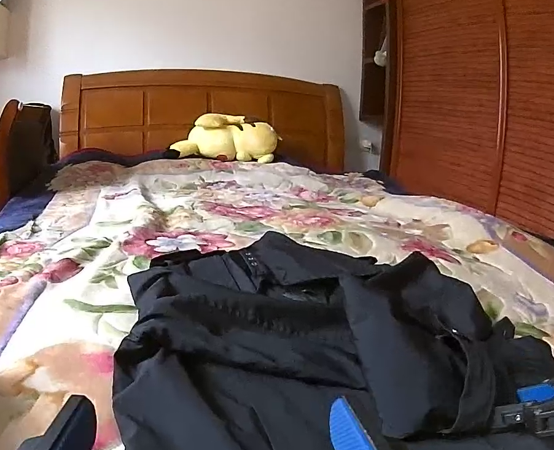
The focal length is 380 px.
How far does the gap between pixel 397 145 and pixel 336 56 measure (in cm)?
71.0

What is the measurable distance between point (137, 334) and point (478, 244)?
84.4 centimetres

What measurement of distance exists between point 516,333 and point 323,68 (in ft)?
6.338

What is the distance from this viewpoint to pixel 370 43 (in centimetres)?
205.7

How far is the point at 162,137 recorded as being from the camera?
5.850 ft

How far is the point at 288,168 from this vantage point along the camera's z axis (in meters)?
1.669

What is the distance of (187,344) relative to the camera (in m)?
0.317

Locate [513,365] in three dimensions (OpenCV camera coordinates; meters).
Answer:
(0.264, 0.131, 0.334)

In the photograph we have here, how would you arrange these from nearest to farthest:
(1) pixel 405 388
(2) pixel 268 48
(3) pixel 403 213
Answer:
1. (1) pixel 405 388
2. (3) pixel 403 213
3. (2) pixel 268 48

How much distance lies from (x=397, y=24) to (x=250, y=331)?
6.055ft

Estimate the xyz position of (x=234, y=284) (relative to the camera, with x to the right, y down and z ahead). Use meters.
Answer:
(-0.055, 0.078, 0.492)

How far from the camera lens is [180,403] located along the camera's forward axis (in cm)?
25.2

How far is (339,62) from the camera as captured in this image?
2.104 m

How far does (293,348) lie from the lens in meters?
0.345

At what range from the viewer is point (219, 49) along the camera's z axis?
1885 mm

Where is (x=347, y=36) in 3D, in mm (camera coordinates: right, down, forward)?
(456, -1151, 2081)

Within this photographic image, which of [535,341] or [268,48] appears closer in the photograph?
[535,341]

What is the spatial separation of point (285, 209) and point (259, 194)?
0.637 feet

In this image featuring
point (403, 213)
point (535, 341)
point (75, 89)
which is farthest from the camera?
point (75, 89)

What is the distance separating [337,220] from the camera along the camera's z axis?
3.261ft

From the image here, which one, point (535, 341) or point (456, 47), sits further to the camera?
point (456, 47)

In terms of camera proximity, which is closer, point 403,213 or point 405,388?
point 405,388

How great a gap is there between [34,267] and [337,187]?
121.5 cm
